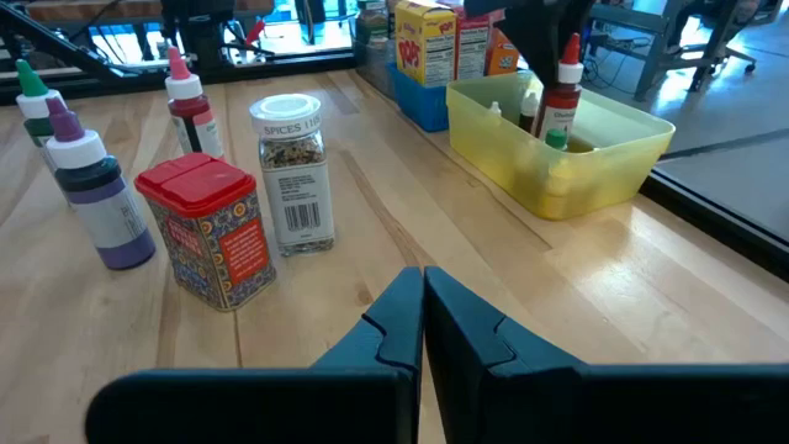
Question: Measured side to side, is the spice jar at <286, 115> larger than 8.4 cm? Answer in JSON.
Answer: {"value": false}

